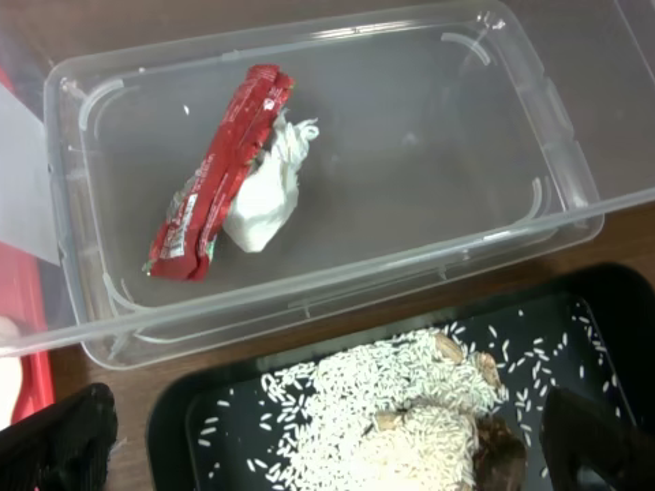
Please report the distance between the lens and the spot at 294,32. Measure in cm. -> ~29.5cm
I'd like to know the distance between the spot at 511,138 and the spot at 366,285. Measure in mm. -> ~147mm
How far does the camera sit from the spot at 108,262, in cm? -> ~24.3cm
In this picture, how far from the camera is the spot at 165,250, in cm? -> ~22.4cm
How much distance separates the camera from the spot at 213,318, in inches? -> ~9.5in
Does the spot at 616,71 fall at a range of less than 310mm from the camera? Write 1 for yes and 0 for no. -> 1
